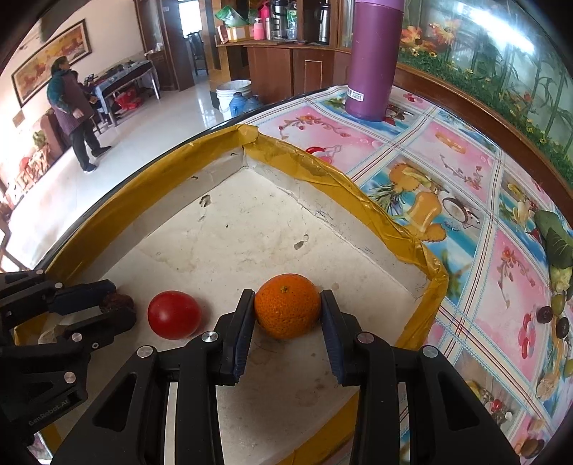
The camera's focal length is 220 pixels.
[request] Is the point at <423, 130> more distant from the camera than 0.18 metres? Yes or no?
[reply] Yes.
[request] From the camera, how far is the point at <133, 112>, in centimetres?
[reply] Approximately 239.1 centimetres.
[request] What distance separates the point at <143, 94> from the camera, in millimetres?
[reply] Approximately 2593 millimetres.
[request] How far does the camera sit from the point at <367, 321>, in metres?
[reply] Approximately 0.119 metres.
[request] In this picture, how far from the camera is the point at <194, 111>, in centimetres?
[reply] Approximately 202.3 centimetres.
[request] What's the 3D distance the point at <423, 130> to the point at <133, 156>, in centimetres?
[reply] Approximately 221.1 centimetres.
